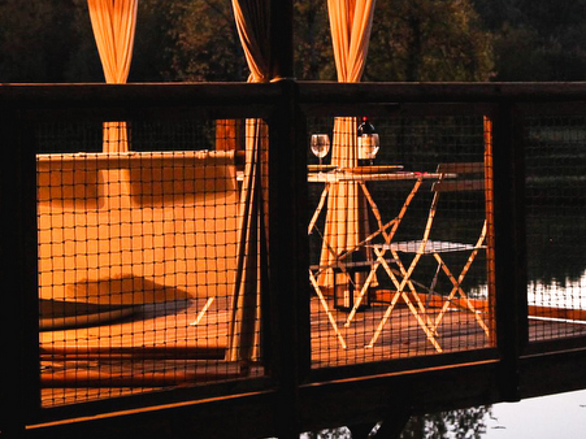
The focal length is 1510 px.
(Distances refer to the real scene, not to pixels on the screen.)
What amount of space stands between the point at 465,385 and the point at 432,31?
20.7 m

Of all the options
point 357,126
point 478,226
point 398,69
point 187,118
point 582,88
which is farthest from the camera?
point 398,69

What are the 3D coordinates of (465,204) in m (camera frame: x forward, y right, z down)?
(24.05, 2.74, -0.24)

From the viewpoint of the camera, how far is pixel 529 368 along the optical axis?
6486 mm

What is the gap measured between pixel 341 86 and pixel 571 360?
1.75 m

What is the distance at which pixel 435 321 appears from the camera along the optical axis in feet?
23.1

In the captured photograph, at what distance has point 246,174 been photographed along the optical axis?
5.69 meters

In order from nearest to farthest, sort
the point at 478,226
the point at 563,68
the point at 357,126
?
the point at 357,126 → the point at 478,226 → the point at 563,68

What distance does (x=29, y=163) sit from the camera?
16.1ft

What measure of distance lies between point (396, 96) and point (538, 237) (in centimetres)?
2210

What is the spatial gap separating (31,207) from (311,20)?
71.8 ft

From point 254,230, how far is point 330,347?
1222mm

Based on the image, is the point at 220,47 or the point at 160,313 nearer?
the point at 160,313

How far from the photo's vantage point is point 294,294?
18.4 feet

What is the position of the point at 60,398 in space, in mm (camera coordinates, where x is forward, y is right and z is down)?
(5540, -849, 650)

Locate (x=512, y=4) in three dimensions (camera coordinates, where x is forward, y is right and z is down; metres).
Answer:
(45.81, 6.69, -6.55)

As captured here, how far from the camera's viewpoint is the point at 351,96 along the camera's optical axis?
575cm

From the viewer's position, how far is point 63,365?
6212 millimetres

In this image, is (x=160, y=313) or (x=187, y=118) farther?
(x=160, y=313)

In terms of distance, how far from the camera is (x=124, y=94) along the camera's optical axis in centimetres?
510

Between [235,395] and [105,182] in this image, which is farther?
[105,182]

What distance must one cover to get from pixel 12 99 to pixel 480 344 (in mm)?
2918

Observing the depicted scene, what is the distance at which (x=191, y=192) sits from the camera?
7076mm
